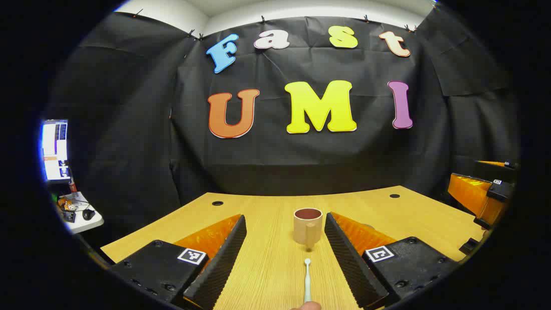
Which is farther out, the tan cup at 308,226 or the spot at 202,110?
the spot at 202,110
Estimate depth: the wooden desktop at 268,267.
approx. 26.5 centimeters
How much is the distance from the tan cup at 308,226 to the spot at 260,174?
approx. 47.8 centimeters
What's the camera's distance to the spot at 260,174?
approx. 76.5 centimeters
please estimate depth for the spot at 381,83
approx. 64.2 centimeters
